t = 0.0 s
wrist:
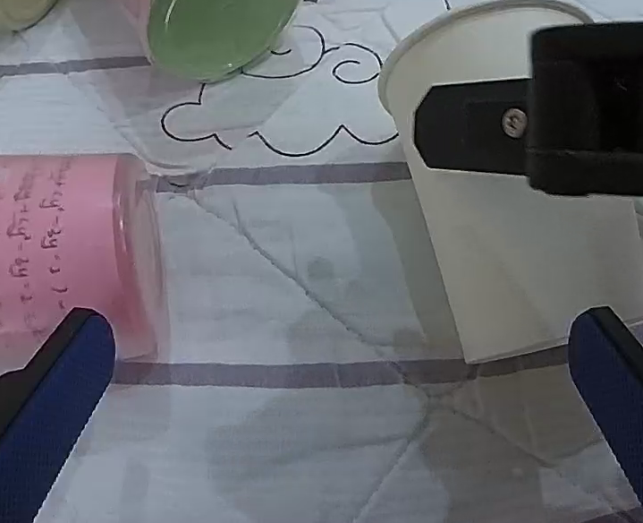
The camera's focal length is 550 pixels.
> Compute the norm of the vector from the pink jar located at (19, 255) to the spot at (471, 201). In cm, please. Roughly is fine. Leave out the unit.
11
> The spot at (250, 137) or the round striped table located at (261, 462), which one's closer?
round striped table located at (261, 462)
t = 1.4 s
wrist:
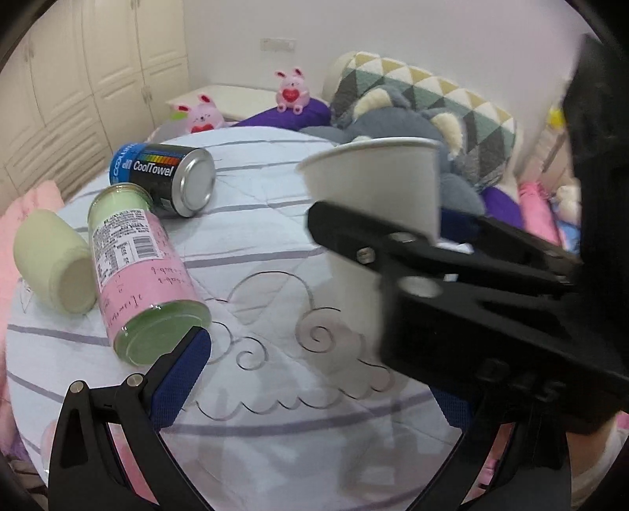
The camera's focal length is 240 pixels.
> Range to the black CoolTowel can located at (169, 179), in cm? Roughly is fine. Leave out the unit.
17
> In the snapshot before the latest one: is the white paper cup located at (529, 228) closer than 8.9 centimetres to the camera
no
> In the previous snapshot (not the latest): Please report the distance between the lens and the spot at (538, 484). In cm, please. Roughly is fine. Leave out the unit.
14
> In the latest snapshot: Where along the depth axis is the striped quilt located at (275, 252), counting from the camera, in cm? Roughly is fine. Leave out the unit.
19
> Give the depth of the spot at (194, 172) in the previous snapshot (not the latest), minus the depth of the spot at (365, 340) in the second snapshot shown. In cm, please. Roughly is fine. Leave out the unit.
3
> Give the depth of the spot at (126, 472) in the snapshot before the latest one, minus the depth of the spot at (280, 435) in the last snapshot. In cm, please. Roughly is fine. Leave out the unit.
3
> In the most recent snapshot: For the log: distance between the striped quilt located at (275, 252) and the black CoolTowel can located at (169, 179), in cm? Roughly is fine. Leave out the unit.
11
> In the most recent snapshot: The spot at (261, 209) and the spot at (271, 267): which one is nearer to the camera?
spot at (271, 267)
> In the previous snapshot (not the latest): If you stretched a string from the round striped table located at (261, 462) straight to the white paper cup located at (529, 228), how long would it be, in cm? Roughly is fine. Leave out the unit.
9
